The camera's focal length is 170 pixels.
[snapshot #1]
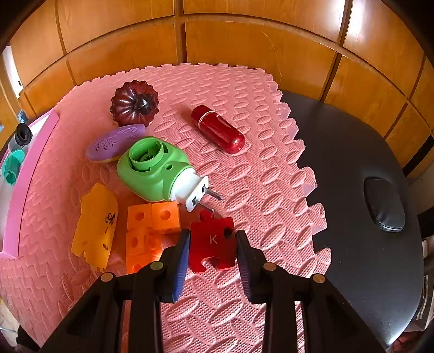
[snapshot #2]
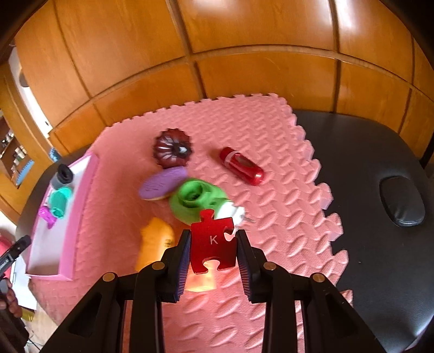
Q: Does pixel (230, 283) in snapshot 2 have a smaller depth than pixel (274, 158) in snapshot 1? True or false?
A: true
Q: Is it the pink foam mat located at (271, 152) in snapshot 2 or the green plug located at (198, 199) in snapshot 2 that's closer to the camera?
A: the green plug
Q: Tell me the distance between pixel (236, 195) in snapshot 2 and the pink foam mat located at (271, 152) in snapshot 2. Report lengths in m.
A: 0.093 meters
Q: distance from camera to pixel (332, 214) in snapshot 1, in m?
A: 0.151 meters
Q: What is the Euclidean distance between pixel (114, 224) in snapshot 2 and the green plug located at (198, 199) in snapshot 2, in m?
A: 0.149 meters
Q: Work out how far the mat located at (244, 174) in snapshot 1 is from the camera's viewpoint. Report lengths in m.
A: 0.161 meters
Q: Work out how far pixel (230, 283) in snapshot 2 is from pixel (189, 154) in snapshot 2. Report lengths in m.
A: 0.160 meters
